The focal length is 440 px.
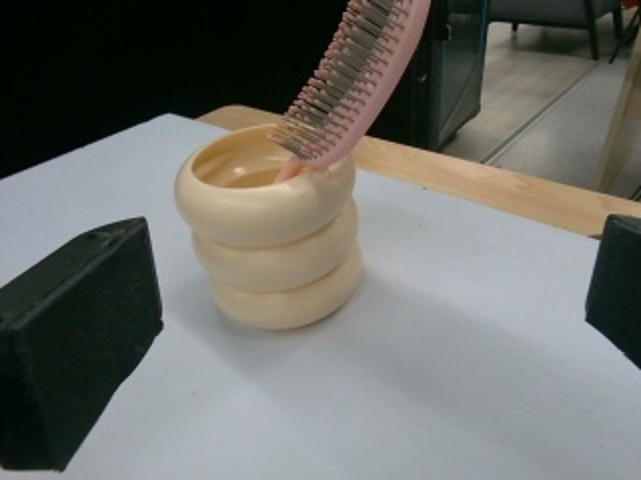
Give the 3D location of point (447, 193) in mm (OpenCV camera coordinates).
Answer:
(122, -45, 410)

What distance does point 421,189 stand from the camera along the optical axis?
38.3cm

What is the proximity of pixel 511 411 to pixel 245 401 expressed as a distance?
0.137m

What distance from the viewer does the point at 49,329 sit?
0.062 m

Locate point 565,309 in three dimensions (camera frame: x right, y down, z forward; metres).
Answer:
(0.150, 0.042, 0.258)

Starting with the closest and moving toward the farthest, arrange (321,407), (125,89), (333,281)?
(321,407) → (333,281) → (125,89)

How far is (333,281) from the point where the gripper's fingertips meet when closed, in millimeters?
151

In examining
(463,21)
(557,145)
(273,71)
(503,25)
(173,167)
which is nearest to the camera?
(173,167)

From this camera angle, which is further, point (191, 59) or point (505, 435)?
point (191, 59)

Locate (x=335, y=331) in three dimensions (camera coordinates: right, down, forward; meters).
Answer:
(0.010, 0.056, 0.266)

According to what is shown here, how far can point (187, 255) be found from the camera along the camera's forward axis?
34.5cm

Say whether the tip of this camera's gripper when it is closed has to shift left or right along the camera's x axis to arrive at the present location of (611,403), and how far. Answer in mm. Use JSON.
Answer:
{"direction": "right", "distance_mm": 129}

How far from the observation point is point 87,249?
7.7 cm

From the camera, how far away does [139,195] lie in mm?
431

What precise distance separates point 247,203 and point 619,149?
5.367 ft

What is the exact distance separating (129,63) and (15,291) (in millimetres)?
1300

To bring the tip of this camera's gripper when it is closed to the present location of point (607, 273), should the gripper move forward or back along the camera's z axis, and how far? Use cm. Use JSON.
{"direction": "back", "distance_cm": 2.8}

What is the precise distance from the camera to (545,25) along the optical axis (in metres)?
2.799

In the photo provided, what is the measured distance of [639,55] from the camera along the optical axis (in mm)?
1144

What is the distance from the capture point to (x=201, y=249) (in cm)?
25.3

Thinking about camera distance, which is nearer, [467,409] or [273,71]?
[467,409]

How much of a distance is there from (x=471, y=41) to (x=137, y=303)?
2.038 m

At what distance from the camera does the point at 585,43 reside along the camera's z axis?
3.057 meters

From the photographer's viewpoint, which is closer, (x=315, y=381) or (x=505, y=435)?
(x=505, y=435)

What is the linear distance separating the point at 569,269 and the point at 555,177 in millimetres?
1618

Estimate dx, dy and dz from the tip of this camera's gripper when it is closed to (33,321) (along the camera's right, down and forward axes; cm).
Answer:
(-5.3, 0.4, -5.2)

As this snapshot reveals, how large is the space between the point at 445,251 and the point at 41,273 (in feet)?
0.916
